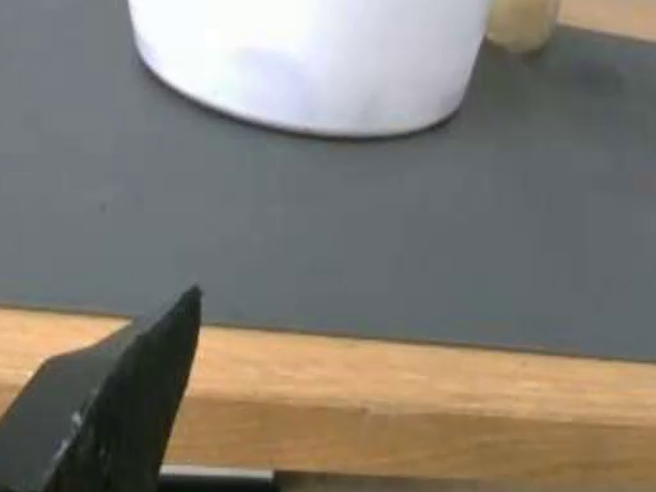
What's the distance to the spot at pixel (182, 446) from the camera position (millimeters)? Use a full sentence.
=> The camera is separated from the spot at pixel (182, 446) by 191 millimeters.
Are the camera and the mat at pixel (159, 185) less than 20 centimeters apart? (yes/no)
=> no
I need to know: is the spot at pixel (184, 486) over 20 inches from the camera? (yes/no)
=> yes
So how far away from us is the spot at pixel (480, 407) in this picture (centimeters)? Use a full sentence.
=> The distance between the lens and the spot at pixel (480, 407) is 19.6 centimeters.
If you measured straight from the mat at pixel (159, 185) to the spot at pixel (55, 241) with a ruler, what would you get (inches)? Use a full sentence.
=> A string stretched from the mat at pixel (159, 185) to the spot at pixel (55, 241) would measure 1.9 inches.
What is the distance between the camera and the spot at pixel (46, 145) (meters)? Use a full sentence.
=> The range from the camera to the spot at pixel (46, 145) is 0.276 meters.
